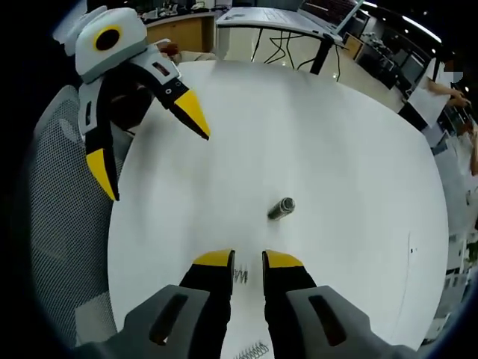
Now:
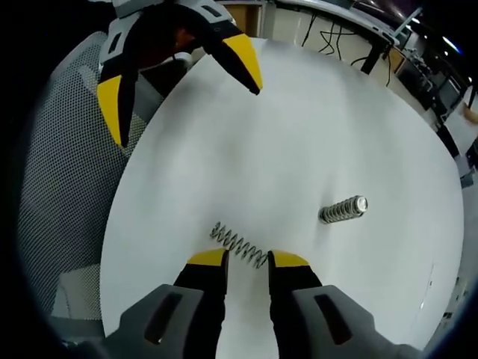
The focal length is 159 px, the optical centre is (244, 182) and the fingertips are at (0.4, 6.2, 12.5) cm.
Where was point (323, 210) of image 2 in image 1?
[268, 211]
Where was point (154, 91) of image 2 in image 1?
[124, 133]
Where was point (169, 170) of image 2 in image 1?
[150, 201]
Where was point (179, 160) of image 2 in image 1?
[156, 192]
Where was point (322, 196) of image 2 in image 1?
[269, 199]
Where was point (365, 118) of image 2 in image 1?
[309, 120]
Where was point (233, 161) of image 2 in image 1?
[197, 185]
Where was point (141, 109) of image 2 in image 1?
[118, 153]
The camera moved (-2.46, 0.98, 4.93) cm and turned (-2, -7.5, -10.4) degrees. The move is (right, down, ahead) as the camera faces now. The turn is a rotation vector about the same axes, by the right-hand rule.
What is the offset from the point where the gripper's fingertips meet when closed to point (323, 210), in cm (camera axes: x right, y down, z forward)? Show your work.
In image 1: (268, 211)
Lens distortion: too large to triangulate
Depth by eye ≈ 13.9 cm
Right of the camera ≈ 7.7 cm
Down from the camera ≈ 2.7 cm
Offset = (right, down, depth) - fingertips = (7.7, 2.7, 13.9) - (0.4, 6.2, 12.5) = (7.3, -3.5, 1.4) cm
If I closed now, would that point be between the fingertips? no
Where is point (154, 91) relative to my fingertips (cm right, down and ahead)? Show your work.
In image 1: (124, 133)
Lens distortion: too large to triangulate
Depth by eye ≈ 17.9 cm
Right of the camera ≈ -13.3 cm
Down from the camera ≈ -13.5 cm
Offset = (right, down, depth) - fingertips = (-13.3, -13.5, 17.9) - (0.4, 6.2, 12.5) = (-13.7, -19.7, 5.4) cm
If I closed now, would that point be between the fingertips? no
